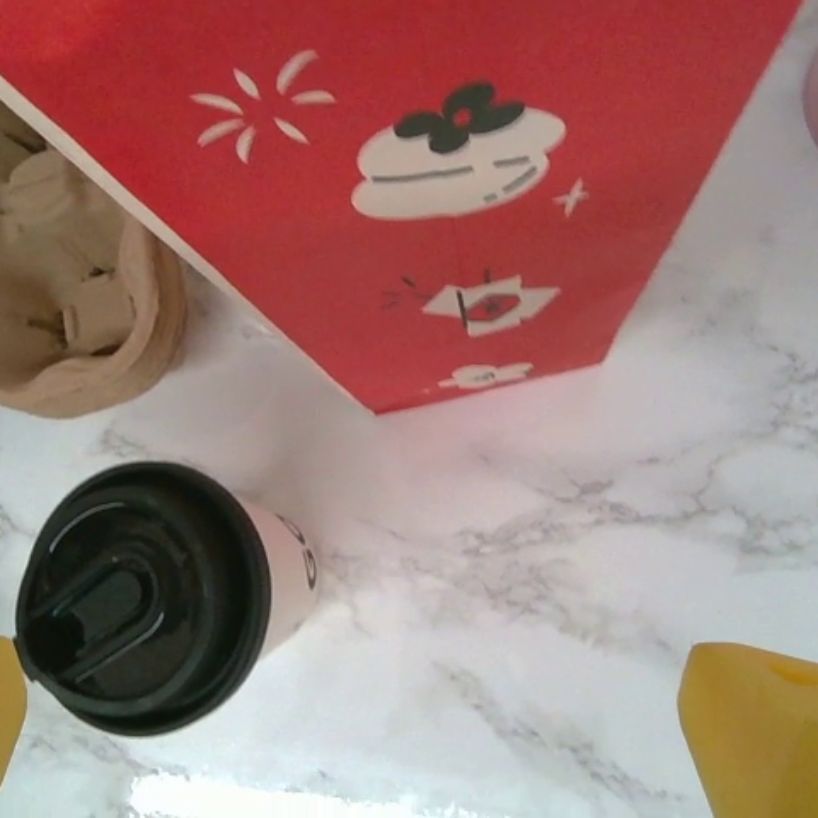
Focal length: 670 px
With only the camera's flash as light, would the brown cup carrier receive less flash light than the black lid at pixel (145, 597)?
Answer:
yes
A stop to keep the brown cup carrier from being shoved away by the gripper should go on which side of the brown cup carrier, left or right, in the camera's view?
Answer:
left
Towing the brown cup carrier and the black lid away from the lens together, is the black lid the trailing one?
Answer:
yes
